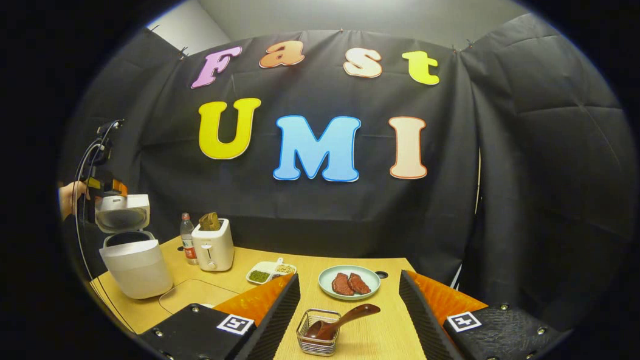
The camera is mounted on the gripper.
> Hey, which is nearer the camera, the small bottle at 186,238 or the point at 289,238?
The small bottle at 186,238.
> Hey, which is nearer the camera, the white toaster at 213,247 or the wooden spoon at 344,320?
The wooden spoon.
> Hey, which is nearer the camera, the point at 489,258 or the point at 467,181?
The point at 489,258.
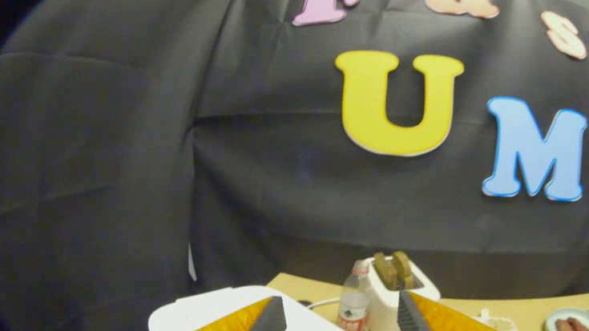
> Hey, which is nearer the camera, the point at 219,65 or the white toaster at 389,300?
The white toaster at 389,300.
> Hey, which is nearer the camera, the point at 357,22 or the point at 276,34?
The point at 357,22.
